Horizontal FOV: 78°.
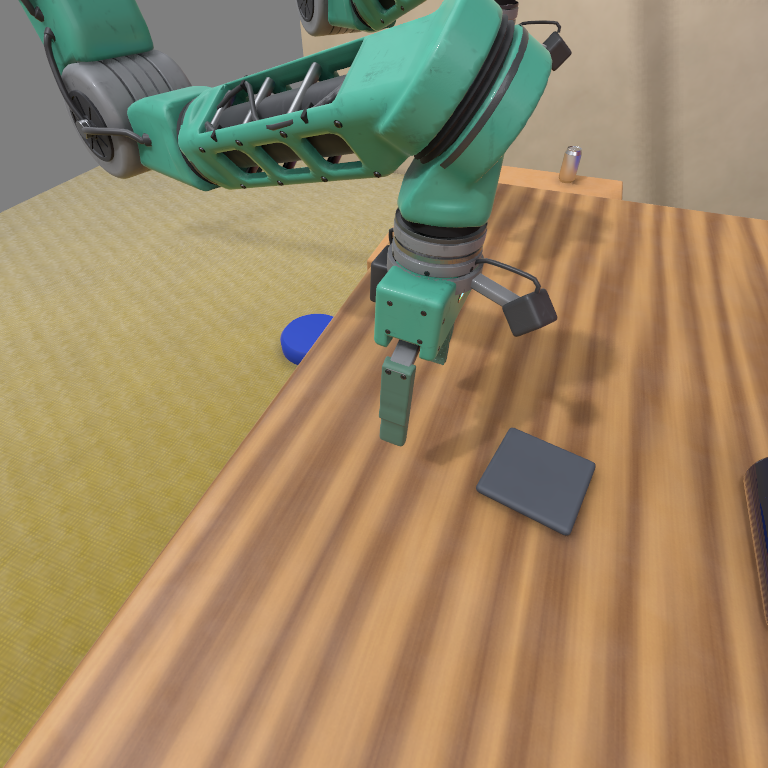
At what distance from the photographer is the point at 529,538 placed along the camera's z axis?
42.5 cm

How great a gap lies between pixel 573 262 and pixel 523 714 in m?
0.640

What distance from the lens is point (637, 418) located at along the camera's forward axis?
1.726 feet

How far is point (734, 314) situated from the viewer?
663 millimetres

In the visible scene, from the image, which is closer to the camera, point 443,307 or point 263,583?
point 443,307

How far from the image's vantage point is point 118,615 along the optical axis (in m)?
0.380

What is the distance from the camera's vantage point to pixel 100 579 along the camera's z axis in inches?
46.53

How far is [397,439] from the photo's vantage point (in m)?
0.400

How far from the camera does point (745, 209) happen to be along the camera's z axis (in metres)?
2.504

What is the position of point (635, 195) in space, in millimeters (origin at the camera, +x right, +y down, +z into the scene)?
(1401, -1050, 2640)

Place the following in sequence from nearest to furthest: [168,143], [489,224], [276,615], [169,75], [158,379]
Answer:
[276,615] < [168,143] < [169,75] < [489,224] < [158,379]

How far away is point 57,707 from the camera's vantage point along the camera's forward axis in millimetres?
335

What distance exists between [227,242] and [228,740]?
2385 mm

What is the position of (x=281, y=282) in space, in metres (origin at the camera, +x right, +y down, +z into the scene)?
(-0.462, -0.457, 2.135)

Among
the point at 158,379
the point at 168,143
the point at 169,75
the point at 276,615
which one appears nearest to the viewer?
the point at 276,615

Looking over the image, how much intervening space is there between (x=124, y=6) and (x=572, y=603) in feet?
2.136

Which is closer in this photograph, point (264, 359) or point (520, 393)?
point (520, 393)

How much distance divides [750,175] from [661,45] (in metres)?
0.794

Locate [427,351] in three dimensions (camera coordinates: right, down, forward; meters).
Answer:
(0.030, -0.023, 0.331)

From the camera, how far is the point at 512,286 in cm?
71.3

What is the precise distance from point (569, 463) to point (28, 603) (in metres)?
1.316

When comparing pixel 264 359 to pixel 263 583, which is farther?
pixel 264 359

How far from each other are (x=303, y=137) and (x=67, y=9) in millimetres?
279
